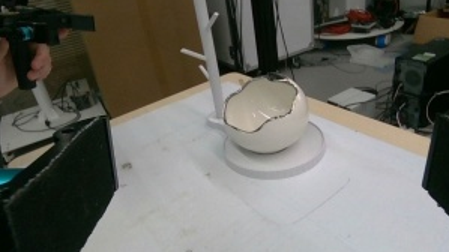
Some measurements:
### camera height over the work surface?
30.5 centimeters

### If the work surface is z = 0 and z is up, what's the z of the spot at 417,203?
0.0 centimeters

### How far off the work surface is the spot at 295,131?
5.9 centimeters

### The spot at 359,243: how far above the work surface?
0.0 centimeters

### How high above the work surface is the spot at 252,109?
6.2 centimeters

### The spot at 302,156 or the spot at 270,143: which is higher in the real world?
the spot at 270,143

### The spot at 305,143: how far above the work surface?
1.9 centimeters

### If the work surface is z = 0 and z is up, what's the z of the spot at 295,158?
1.6 centimeters

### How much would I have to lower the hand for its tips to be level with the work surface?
24.8 centimeters

